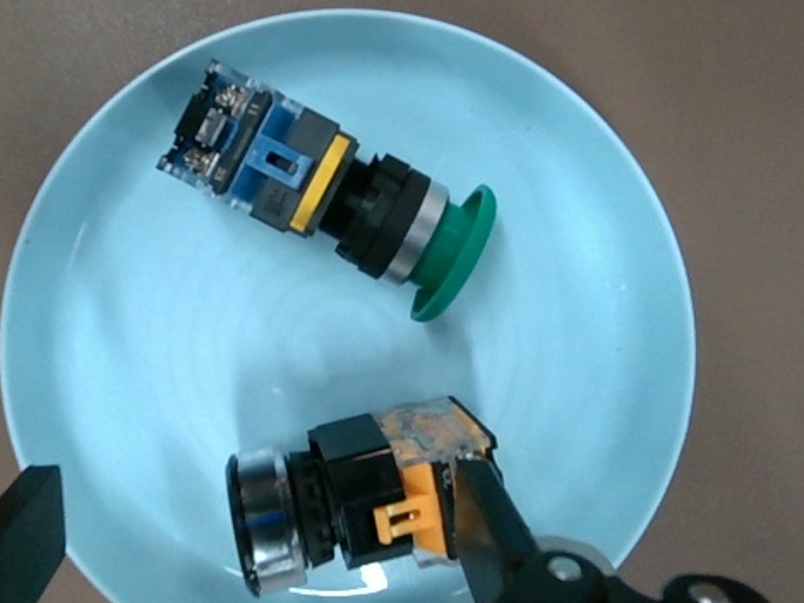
In this photo, the way the light blue plate at pixel (131, 322) must go, left or right, to reach the orange switch at pixel (352, 497) is right.
Since the green-capped switch at pixel (326, 192) won't move, the light blue plate at pixel (131, 322) must go to the right in the image to meet it.
the on-screen vertical direction for getting the green-capped switch at pixel (326, 192) to the light blue plate at pixel (131, 322) is down
The light blue plate at pixel (131, 322) is the target; the vertical direction the orange switch at pixel (352, 497) needs to travel in the image is up.
